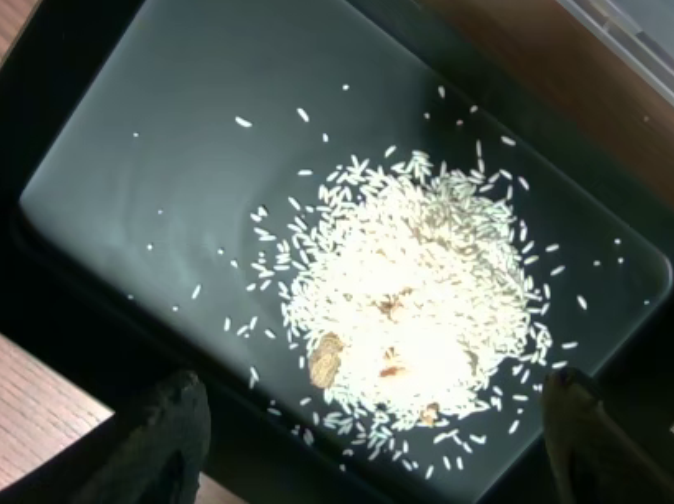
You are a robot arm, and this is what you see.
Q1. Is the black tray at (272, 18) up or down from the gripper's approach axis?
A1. Up.

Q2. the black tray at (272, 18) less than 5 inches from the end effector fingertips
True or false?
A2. False.

